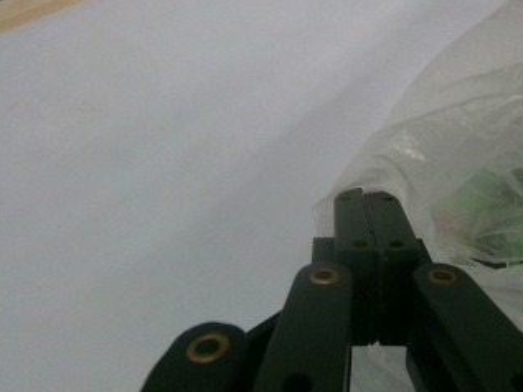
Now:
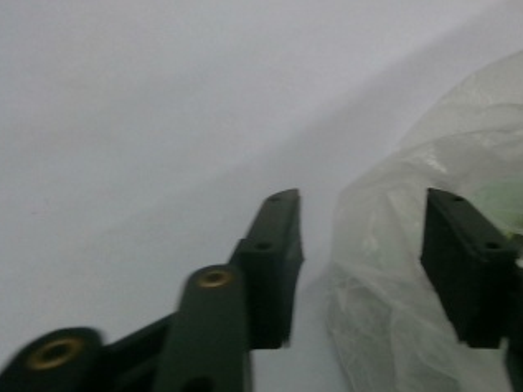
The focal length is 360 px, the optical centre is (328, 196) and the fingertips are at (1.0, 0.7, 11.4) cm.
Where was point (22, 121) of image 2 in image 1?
[39, 146]
